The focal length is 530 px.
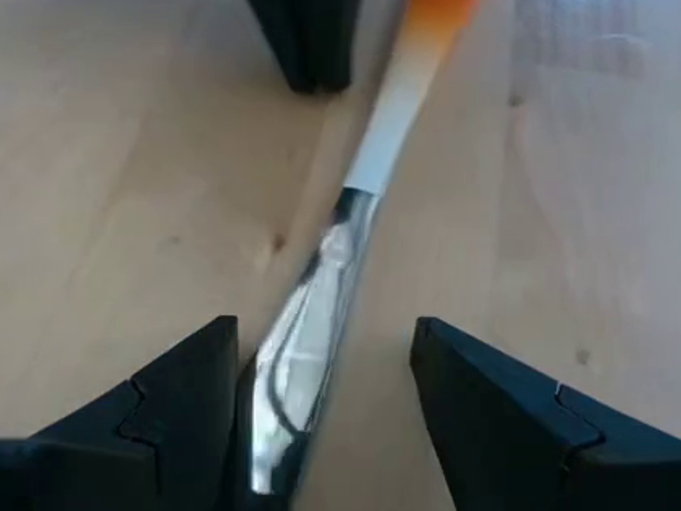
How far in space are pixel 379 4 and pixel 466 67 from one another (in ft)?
0.117

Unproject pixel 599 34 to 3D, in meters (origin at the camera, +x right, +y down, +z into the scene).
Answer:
(0.076, -0.066, 0.165)

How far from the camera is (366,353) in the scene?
11.7cm

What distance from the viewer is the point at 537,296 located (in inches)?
4.97

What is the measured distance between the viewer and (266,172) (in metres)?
0.136

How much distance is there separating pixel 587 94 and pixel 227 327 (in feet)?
0.399

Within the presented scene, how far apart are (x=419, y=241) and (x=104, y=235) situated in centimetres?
7.8

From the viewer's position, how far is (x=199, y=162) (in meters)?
0.136

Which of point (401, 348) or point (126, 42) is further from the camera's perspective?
point (126, 42)

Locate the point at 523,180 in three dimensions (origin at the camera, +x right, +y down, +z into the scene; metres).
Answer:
(0.046, -0.019, 0.140)

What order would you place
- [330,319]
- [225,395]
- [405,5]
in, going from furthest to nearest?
[405,5], [330,319], [225,395]

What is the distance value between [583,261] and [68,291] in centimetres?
12.2

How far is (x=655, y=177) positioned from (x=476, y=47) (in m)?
0.060

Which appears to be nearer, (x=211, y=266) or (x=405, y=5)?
(x=211, y=266)

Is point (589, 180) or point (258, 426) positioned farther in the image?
point (589, 180)

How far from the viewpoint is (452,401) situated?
9.1 cm

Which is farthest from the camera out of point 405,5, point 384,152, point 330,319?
point 405,5

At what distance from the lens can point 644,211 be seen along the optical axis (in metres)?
0.138

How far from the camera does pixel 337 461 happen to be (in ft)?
0.350

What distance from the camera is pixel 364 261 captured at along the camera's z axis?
12.6 cm

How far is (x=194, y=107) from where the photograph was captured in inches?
5.64

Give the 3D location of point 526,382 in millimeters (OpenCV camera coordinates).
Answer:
(27, 18, 80)

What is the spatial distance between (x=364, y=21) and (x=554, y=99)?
0.195ft
